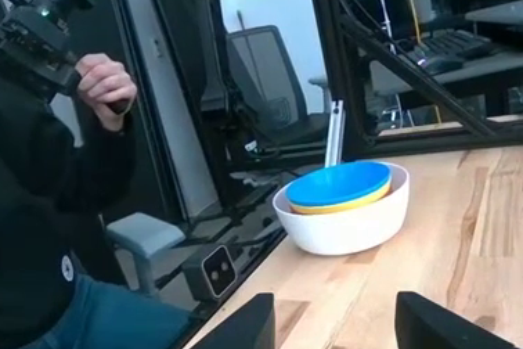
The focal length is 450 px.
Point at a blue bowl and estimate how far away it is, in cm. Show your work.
Pixel: (341, 183)
Opposite edges: (287, 197), (389, 171)
Apparent size = √((389 − 287)² + (197 − 171)²) = 105 px
Physical size ≈ 12.1 cm
Depth = focal length × physical size ÷ apparent size = 450 × 12.1 ÷ 105 = 51.9 cm
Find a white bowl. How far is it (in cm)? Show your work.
Pixel: (347, 231)
Opposite edges: (284, 228), (409, 198)
Apparent size = √((409 − 284)² + (228 − 198)²) = 129 px
Physical size ≈ 14.3 cm
Depth = focal length × physical size ÷ apparent size = 450 × 14.3 ÷ 129 = 49.9 cm
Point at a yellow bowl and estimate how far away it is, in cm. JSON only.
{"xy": [368, 198], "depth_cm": 46.6}
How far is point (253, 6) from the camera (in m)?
2.74
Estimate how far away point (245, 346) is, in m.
0.07
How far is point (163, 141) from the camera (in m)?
2.80
